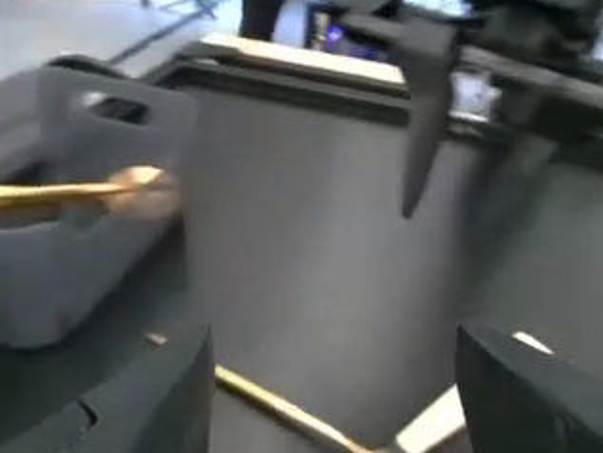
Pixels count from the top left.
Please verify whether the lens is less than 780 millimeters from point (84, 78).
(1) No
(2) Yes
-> 2
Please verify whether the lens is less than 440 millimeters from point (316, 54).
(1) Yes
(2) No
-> 2
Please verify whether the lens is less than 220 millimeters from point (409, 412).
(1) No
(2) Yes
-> 1
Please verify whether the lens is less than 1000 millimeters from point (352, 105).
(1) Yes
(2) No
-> 1
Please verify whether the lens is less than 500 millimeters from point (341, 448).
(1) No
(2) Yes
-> 2
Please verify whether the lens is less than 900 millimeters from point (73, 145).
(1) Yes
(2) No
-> 1
